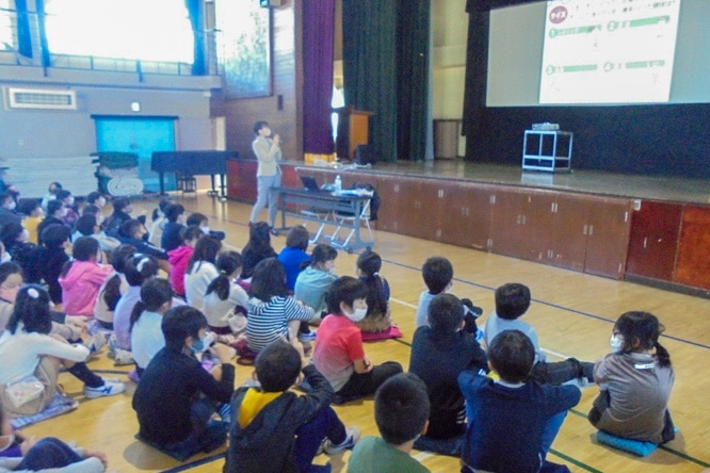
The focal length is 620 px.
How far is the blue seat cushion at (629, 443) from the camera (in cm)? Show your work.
Opposite edges: (594, 437), (655, 451)
Physical size ~ 29.8 cm
Size in pixels = sqrt((655 - 594)**2 + (451 - 437)**2) = 63 px
Distance from the camera = focal length * physical size / size in pixels = 620 * 29.8 / 63 = 293.3 cm
